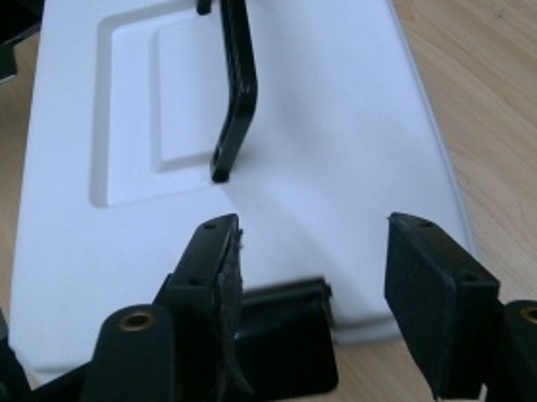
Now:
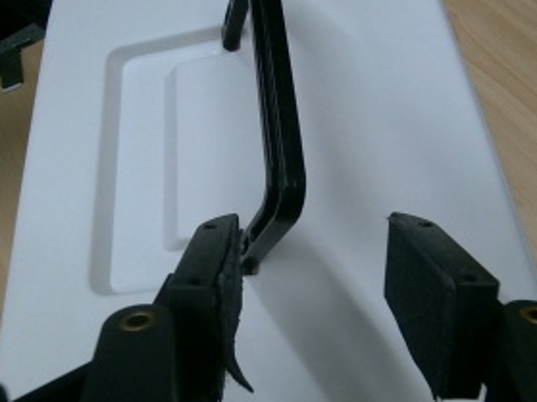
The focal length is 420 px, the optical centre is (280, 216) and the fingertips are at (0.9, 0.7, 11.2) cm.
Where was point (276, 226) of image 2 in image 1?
[236, 127]
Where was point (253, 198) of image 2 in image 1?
[220, 114]
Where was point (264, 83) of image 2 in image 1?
[228, 36]
